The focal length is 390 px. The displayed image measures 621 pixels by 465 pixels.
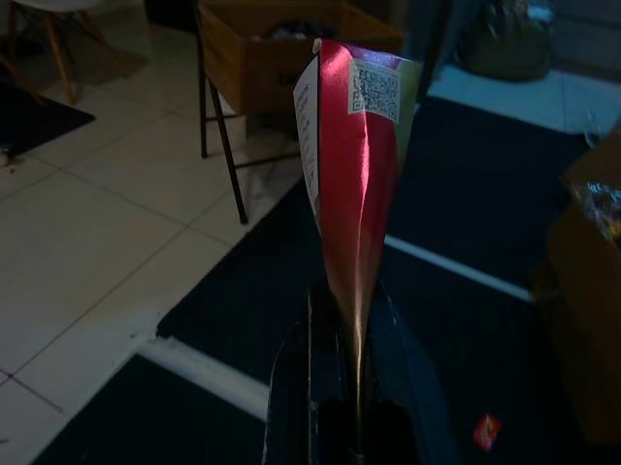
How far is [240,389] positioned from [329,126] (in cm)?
84.4

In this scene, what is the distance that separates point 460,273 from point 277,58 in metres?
0.75

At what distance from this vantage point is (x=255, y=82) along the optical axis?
0.92m

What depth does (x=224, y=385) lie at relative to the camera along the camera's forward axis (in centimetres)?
84.3

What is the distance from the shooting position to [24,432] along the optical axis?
0.81 metres

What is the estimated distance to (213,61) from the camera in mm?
1034

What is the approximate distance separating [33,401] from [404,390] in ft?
3.46

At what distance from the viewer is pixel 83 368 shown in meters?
0.90

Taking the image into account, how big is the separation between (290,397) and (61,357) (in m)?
1.06

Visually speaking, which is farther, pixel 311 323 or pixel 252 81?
pixel 252 81

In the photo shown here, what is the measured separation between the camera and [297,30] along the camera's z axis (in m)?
0.93

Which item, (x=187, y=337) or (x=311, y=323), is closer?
(x=311, y=323)

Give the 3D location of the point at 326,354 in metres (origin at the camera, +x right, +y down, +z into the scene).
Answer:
(0.003, 0.024, 0.074)

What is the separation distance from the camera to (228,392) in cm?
83.0

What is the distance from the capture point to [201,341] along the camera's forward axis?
907 mm

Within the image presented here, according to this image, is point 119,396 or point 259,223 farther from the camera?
point 259,223

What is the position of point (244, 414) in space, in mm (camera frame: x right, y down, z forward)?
(-136, 381, 806)
